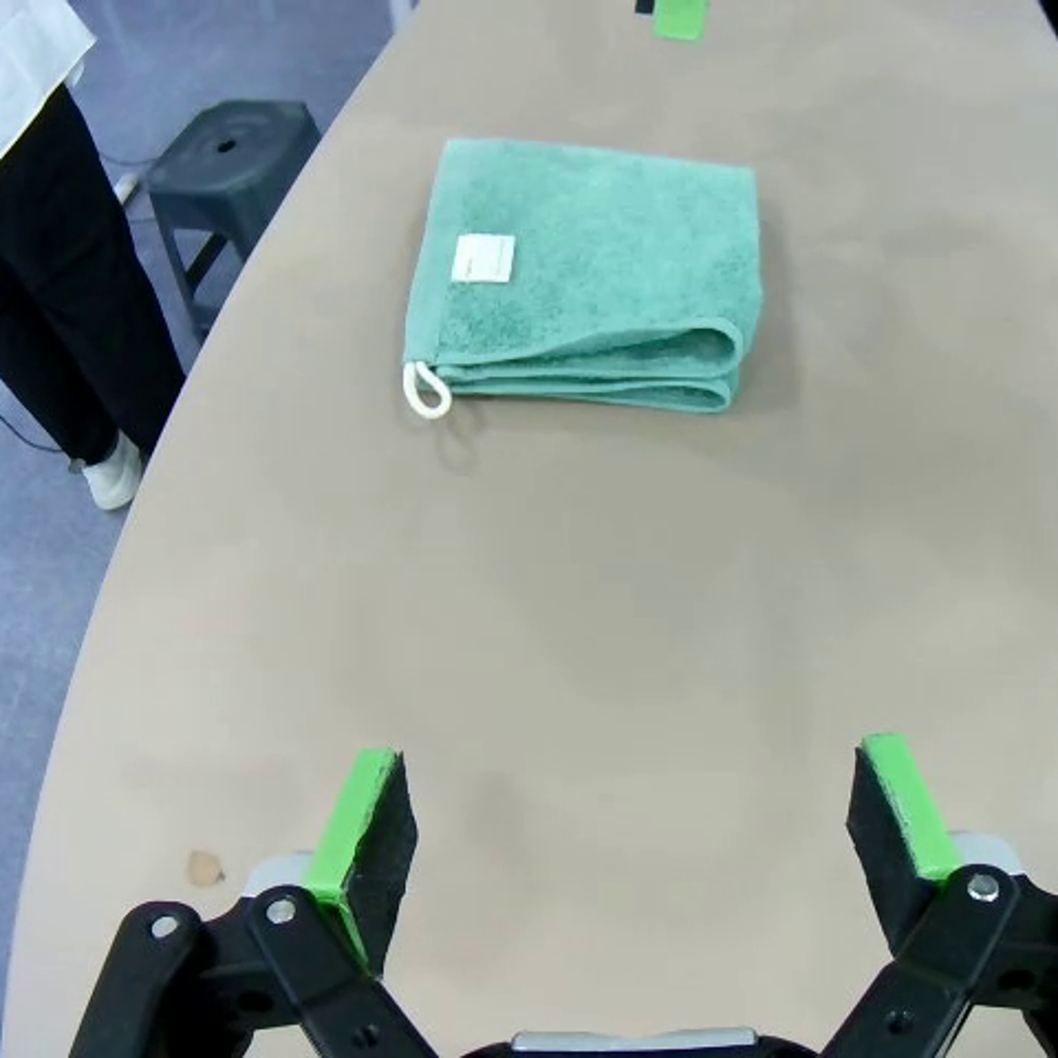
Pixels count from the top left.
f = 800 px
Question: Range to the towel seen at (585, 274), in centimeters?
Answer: 40.6 centimeters.

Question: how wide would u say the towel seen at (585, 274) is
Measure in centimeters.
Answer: 18.3 centimeters.

